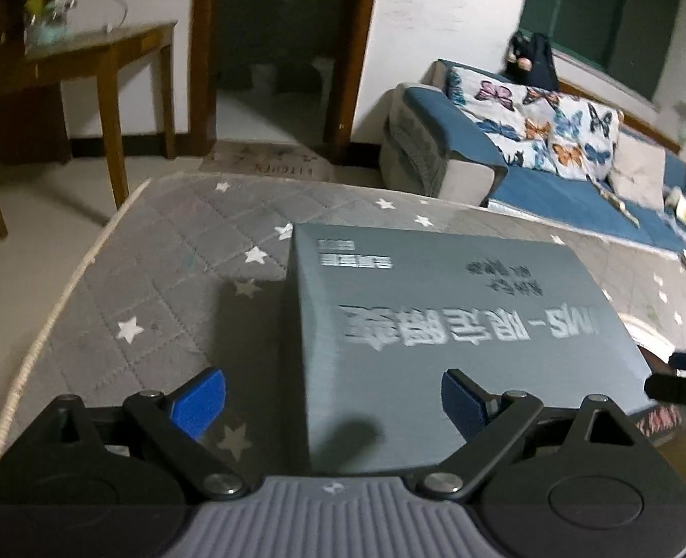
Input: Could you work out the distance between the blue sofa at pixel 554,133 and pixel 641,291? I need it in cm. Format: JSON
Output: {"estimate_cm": 157.8}
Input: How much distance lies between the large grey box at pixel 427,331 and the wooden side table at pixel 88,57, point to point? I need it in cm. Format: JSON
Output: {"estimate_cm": 129.3}
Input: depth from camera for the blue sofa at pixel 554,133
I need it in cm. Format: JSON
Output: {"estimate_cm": 164.8}
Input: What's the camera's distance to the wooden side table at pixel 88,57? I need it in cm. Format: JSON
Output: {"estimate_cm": 84.9}
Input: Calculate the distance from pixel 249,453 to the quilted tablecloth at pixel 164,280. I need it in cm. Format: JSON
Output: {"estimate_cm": 17.8}
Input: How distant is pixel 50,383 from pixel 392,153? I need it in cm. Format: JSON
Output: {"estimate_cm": 164.4}
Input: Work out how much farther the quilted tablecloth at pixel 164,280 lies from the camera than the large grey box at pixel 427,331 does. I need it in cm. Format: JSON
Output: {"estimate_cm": 8.8}
